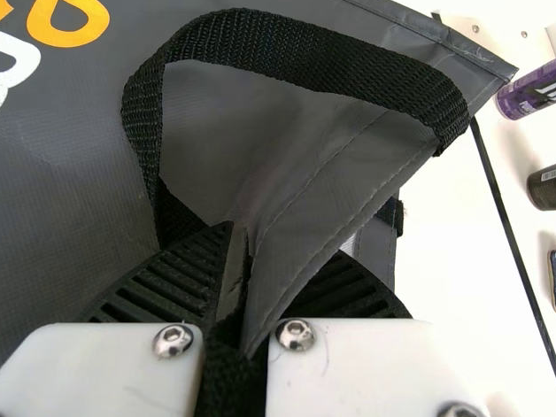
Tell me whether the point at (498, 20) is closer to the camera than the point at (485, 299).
no

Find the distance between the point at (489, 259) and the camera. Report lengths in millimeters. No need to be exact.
449 millimetres

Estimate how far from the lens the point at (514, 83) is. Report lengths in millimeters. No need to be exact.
512 millimetres

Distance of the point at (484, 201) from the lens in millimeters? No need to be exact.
469 millimetres

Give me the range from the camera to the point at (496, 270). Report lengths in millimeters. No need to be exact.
450 millimetres

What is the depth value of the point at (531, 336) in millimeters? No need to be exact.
453 millimetres

